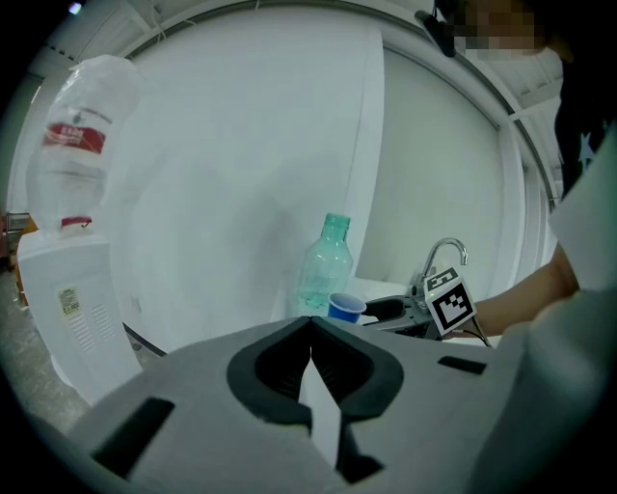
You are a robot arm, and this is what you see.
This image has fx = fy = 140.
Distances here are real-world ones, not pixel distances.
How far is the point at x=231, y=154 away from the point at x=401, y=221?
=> Best guess: 78.9 centimeters.
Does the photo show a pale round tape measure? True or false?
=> False.
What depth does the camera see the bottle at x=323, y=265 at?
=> 33.2 centimeters from the camera.
